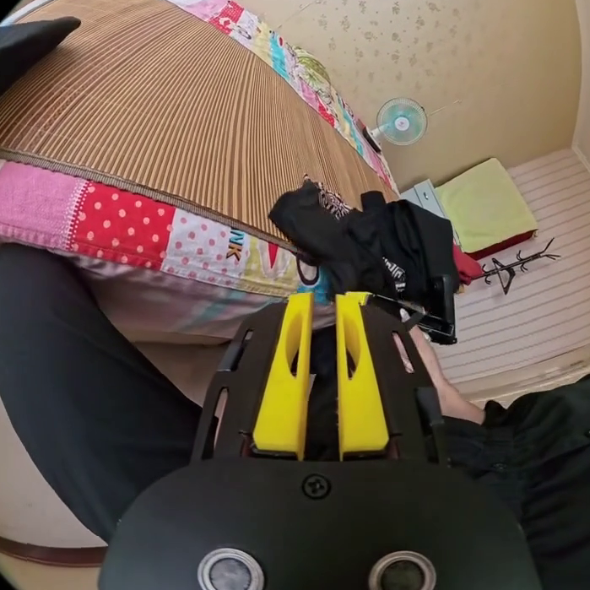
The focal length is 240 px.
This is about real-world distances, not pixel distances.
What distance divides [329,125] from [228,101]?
0.882m

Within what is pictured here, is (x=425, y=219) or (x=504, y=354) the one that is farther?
(x=504, y=354)

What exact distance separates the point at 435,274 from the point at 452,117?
251.8 cm

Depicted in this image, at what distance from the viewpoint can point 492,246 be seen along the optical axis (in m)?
2.307

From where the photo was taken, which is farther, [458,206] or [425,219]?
[458,206]

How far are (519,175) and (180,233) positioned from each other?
4.326m

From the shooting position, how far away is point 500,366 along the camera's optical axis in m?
2.335

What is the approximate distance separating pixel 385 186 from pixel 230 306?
1.602m

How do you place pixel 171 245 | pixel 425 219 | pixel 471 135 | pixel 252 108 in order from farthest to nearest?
pixel 471 135 > pixel 425 219 > pixel 252 108 > pixel 171 245

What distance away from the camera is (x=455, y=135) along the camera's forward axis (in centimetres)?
208.0

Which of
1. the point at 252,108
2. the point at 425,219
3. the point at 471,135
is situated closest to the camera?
the point at 252,108

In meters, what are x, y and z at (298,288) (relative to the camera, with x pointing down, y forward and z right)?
(-0.016, 0.533, 0.007)

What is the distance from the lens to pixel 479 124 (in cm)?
185.3

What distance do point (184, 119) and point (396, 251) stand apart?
0.824 meters

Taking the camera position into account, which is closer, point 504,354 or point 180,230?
point 180,230

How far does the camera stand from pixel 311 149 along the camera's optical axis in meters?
0.850

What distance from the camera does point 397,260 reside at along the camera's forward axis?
2.859 ft

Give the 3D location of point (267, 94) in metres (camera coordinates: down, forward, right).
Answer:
(-0.760, 0.728, -0.129)

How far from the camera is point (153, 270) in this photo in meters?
0.322

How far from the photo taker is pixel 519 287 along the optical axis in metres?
2.251

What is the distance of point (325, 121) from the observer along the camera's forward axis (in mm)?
1143

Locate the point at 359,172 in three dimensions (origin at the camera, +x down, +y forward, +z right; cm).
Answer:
(-70.9, 123.4, 35.6)

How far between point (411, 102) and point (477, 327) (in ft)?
9.385
